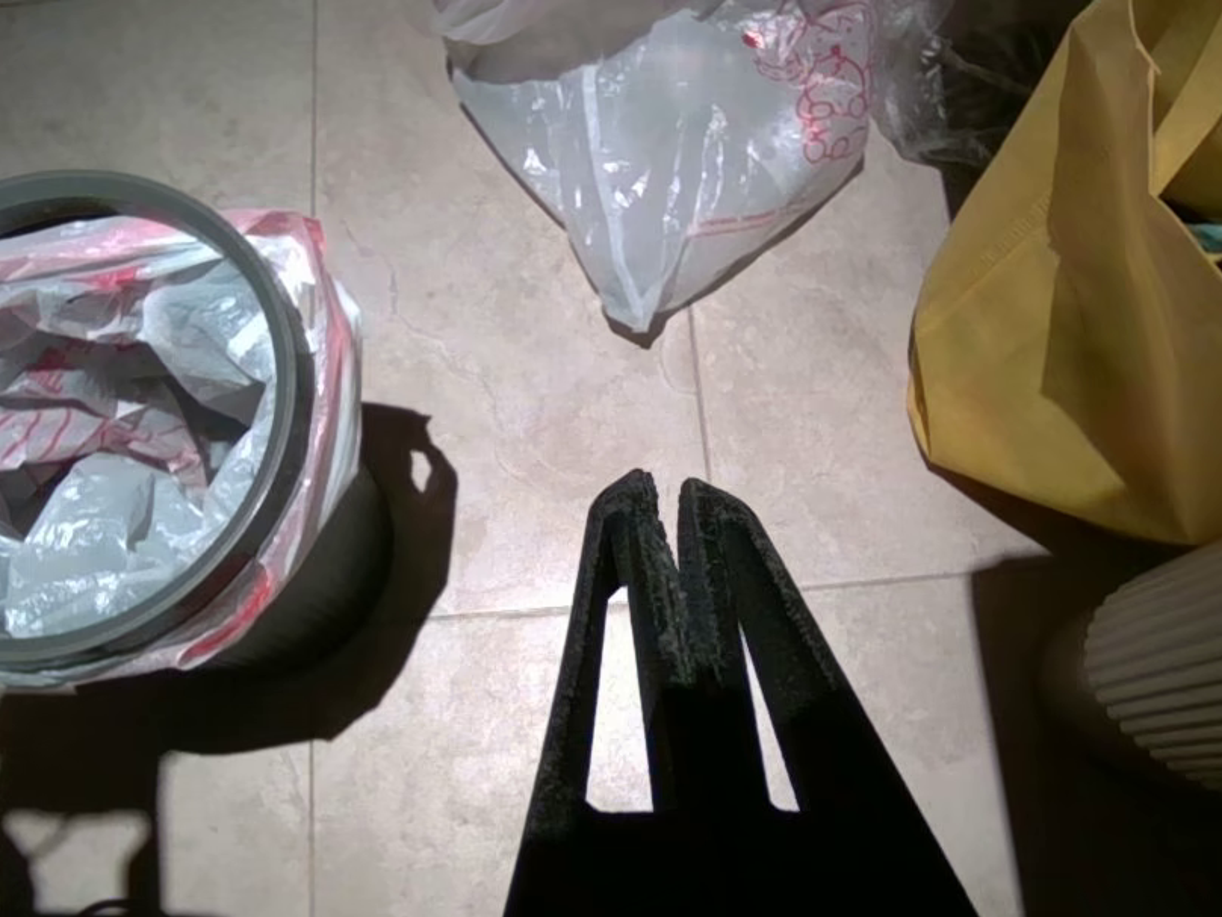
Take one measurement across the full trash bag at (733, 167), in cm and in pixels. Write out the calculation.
True size ≈ 26.9 cm
Endpoints: (505, 167), (858, 167)
Size in pixels = 858 − 505 = 353 px
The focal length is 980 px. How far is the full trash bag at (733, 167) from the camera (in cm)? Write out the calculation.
Distance = focal length × true size / size in pixels = 980 × 26.9 / 353 = 74.7 cm
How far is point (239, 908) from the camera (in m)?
0.66
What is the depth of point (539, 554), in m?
0.71
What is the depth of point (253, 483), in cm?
45.8
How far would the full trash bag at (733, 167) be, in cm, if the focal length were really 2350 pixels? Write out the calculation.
Distance = focal length × true size / size in pixels = 2350 × 26.9 / 353 = 179.1 cm
